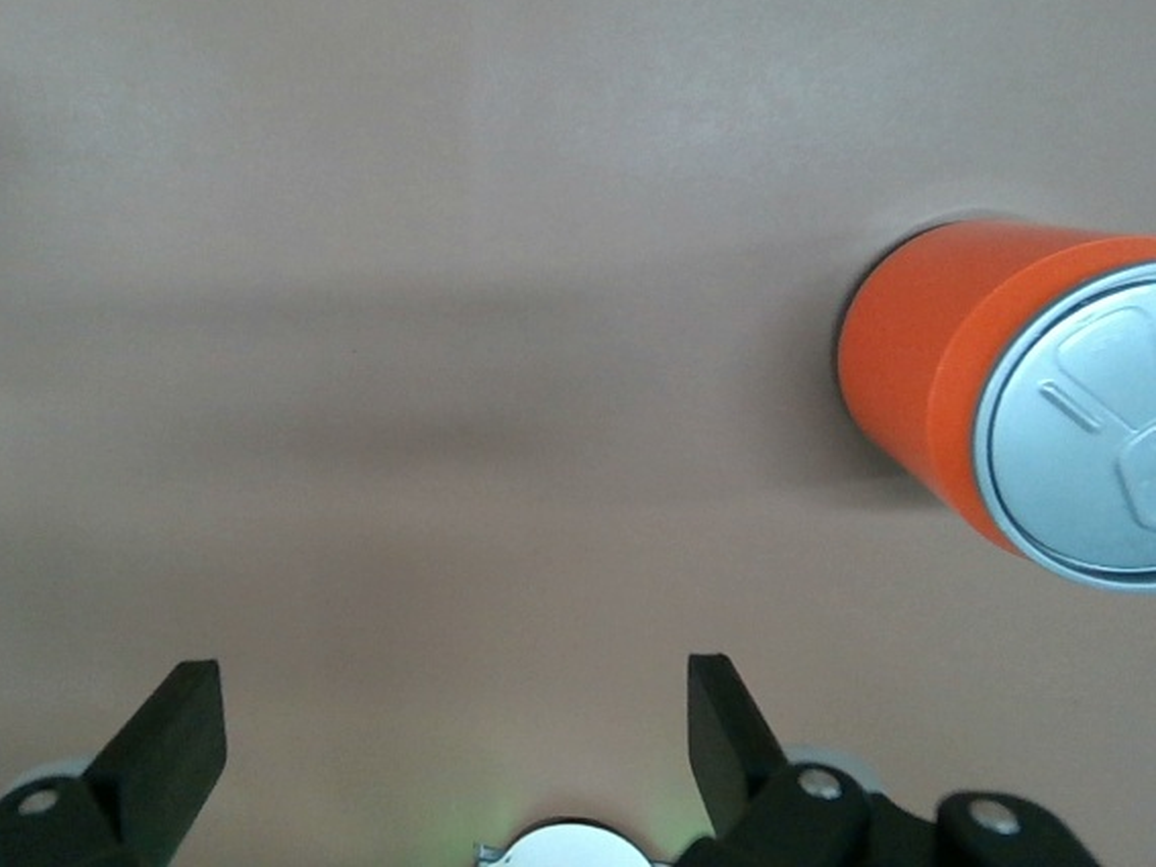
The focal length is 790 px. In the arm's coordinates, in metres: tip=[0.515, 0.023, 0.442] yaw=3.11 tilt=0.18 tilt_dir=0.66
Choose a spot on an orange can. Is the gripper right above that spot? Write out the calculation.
Orange can: pixel (1000, 337)
Going straight down, the gripper lands at: (571, 322)
Offset right in the image ≈ 0.219 m
Offset up in the image ≈ 0.025 m
Image right, in the arm's axes = (cos(yaw), sin(yaw)) = (cos(3.11), sin(3.11)) = (-1.000, 0.032)
Image up, in the arm's axes = (-sin(yaw), cos(yaw)) = (-0.032, -1.000)
Move = offset right × image right + offset up × image up = 0.219 × (-1.000, 0.032) + 0.025 × (-0.032, -1.000) = (-0.220, -0.018) m
Goal = tip + move = (0.515, 0.023) + (-0.220, -0.018) = (0.295, 0.005) m
Distance to move = √((-0.220)² + (-0.018)²) = 0.221 m
Lined up (within 0.02 m)? 0.221 ≥ 0.02, so no
